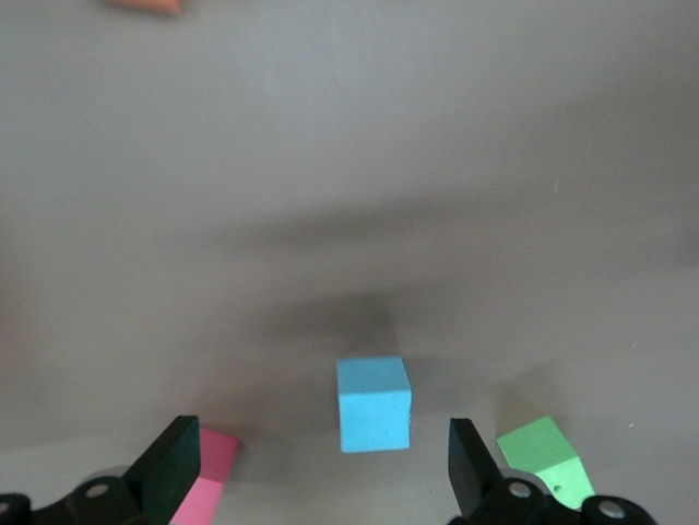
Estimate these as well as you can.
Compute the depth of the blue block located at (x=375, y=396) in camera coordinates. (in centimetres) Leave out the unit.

35.1

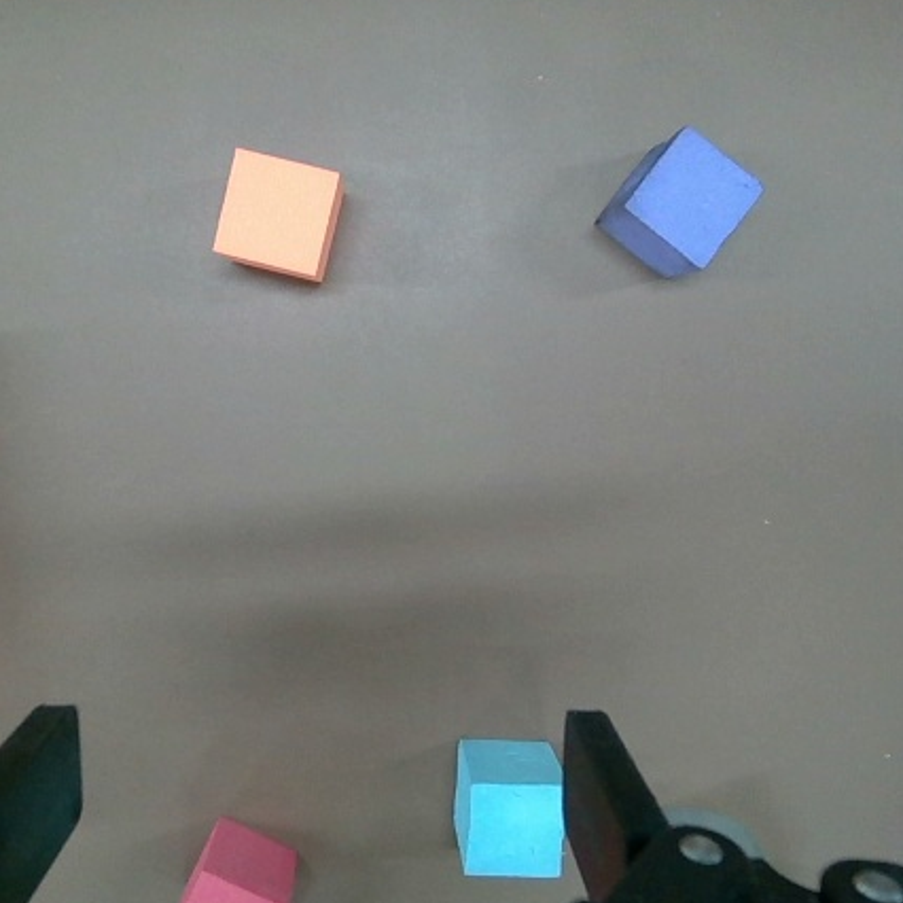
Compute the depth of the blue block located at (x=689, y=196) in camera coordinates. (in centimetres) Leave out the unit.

45.6

